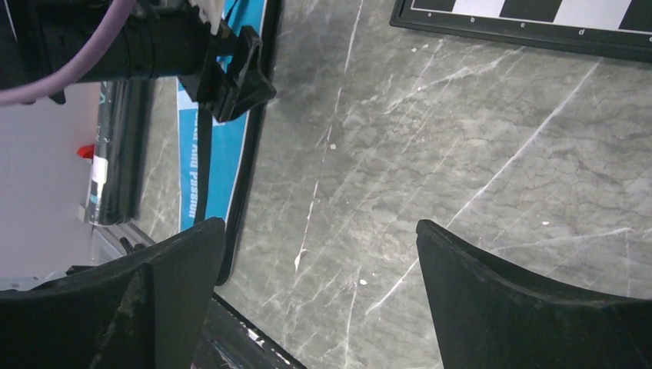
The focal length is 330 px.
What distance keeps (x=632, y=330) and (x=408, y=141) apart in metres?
0.268

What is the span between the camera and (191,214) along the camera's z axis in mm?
486

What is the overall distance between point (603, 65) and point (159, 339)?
0.294 m

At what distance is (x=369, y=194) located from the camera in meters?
0.331

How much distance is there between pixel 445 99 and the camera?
0.935 feet

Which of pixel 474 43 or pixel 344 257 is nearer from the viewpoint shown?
pixel 474 43

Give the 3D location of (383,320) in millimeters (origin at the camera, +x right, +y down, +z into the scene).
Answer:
(51, 136, 328)

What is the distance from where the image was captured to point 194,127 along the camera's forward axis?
473 mm

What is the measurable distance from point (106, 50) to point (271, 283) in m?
0.297

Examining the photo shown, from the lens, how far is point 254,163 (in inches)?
16.69

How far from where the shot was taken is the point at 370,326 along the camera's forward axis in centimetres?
33.6

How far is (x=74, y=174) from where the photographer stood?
2.170ft

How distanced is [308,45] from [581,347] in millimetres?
367

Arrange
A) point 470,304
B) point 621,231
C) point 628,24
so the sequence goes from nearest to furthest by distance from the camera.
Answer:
point 470,304, point 628,24, point 621,231

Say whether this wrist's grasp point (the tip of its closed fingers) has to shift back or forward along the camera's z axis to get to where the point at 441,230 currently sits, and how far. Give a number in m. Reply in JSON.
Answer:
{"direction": "back", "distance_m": 0.025}

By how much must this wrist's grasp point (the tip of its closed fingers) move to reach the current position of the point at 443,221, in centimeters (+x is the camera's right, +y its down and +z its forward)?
(10.3, 1.5, 14.1)

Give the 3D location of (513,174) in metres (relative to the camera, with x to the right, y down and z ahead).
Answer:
(0.141, -0.007, 0.258)

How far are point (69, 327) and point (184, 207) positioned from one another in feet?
1.528

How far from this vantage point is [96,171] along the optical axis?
0.557 meters

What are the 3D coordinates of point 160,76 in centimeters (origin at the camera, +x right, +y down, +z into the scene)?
(-14.7, -9.1, 28.4)

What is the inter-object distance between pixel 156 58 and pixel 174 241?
8.54 inches

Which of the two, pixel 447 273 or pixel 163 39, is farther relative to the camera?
pixel 163 39

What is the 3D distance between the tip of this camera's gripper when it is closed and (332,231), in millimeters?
212

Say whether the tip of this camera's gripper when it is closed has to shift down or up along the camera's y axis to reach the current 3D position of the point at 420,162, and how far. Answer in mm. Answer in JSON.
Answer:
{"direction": "up", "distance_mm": 37}

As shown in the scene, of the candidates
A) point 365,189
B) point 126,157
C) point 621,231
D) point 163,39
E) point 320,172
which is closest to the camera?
point 621,231

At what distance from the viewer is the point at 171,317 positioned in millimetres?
99

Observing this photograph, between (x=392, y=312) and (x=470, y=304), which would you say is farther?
(x=392, y=312)
